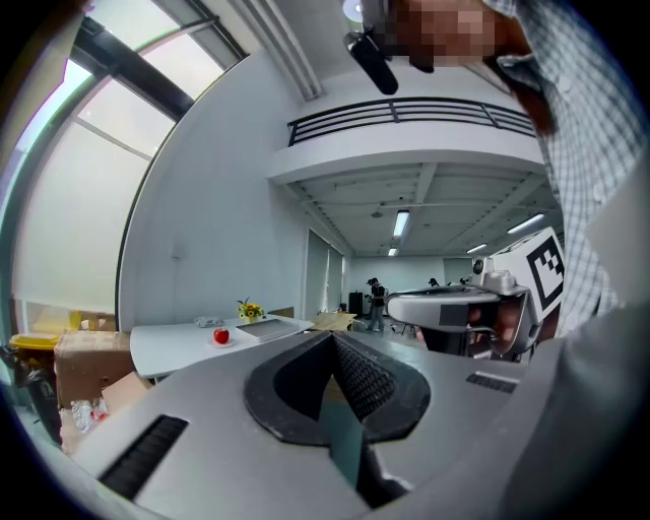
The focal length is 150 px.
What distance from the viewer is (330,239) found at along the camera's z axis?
4252mm

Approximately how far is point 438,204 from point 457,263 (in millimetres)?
4330

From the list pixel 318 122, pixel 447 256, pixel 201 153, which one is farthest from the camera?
pixel 447 256

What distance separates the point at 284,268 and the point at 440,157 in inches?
91.12

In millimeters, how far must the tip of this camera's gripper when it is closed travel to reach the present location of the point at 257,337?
834

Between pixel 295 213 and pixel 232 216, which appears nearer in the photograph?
pixel 232 216

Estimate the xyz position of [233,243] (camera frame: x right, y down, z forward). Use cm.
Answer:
(-89.1, -15.8, 131.9)

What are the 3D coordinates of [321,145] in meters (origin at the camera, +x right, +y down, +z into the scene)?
(-0.067, -1.330, 1.546)

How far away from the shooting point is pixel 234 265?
1329mm

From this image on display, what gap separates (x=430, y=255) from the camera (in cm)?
510.6

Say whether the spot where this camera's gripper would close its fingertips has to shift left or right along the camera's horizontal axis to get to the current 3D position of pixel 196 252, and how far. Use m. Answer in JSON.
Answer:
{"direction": "left", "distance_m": 1.019}

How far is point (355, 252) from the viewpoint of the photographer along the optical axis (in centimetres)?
593.7

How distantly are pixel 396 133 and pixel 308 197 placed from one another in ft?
5.51

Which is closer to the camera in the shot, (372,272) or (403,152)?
(403,152)

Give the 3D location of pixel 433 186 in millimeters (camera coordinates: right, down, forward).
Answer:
(1654, -1151, 1989)

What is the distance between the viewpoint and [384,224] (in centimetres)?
352.2

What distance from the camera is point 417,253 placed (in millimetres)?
5219

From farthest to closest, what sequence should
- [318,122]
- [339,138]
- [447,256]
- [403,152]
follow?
[447,256] > [318,122] > [339,138] > [403,152]

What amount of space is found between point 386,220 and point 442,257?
11.440 feet

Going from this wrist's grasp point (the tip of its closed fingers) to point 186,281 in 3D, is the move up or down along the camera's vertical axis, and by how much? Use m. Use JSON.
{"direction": "down", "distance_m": 0.109}

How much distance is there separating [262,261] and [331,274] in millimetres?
3157

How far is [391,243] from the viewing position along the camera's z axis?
15.920 ft

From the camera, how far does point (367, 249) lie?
18.658 feet

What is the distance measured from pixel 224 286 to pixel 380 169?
88.75 inches

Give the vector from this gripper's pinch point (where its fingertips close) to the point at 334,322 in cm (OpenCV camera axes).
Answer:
(11.4, 98.0, 231.3)

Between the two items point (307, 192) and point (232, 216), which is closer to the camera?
point (232, 216)

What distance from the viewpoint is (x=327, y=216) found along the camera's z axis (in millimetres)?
3347
